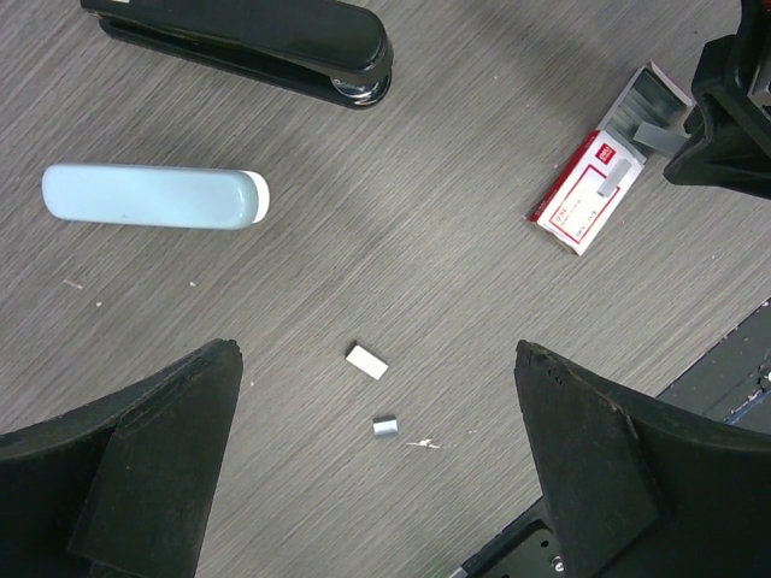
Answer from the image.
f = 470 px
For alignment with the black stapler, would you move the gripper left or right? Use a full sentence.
Relative to the gripper, the black stapler is on the left.

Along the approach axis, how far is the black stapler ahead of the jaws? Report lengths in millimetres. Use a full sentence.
The approach depth from the fingertips to the black stapler is about 129 mm.

